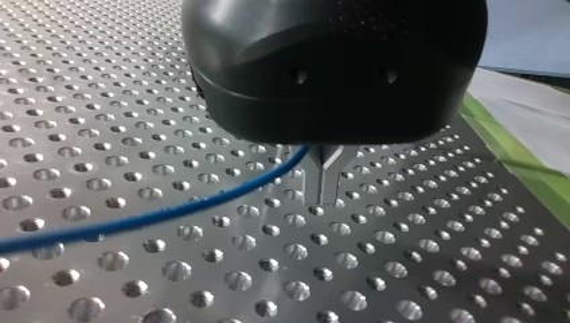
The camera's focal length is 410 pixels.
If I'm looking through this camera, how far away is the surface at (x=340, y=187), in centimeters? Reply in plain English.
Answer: Estimated at 20.5 cm.
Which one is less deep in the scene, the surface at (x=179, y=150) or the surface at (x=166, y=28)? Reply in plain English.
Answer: The surface at (x=179, y=150) is the nearer one.
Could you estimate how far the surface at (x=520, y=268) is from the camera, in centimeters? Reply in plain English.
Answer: The camera is 18.0 cm from the surface at (x=520, y=268).
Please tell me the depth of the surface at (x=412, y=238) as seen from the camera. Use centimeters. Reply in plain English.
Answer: It's about 18.1 cm away.
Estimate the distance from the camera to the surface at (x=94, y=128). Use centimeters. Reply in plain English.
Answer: Estimated at 20.1 cm.
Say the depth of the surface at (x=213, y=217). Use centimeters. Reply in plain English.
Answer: Maybe 16.1 cm.
